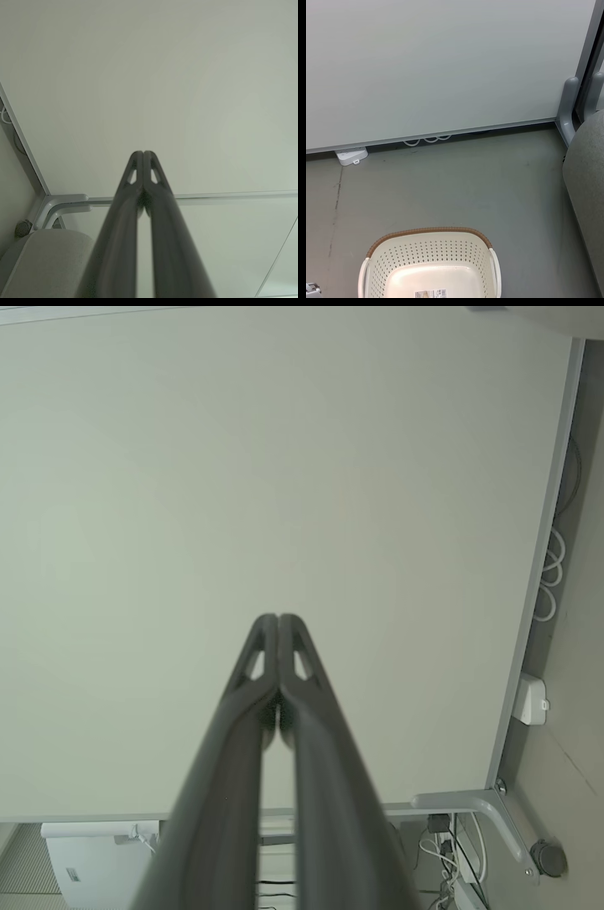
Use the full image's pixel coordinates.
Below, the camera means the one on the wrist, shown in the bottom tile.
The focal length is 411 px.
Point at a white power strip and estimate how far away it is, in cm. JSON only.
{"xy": [532, 700], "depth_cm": 80.2}
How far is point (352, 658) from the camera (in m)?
0.76
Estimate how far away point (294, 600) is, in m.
0.70
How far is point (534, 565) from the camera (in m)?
0.69
